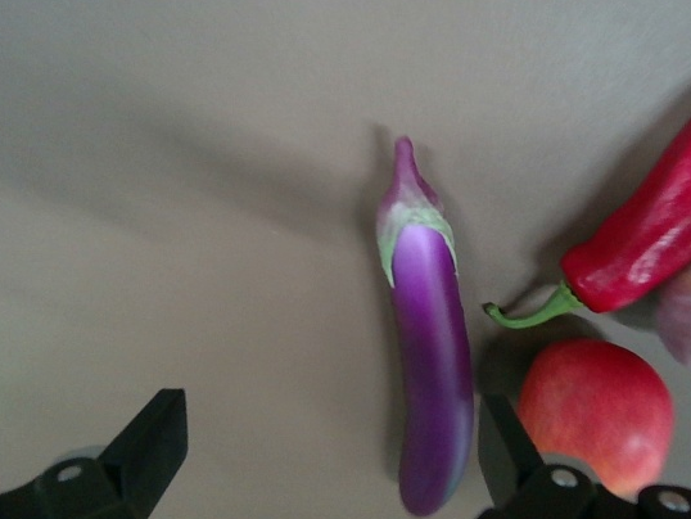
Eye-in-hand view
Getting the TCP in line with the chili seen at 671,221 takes 15 centimetres right and 6 centimetres up.
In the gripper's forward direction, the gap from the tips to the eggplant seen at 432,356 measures 10 centimetres.
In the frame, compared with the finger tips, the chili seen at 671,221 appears higher.
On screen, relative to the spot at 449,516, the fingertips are higher.
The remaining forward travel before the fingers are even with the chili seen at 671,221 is 6 centimetres.
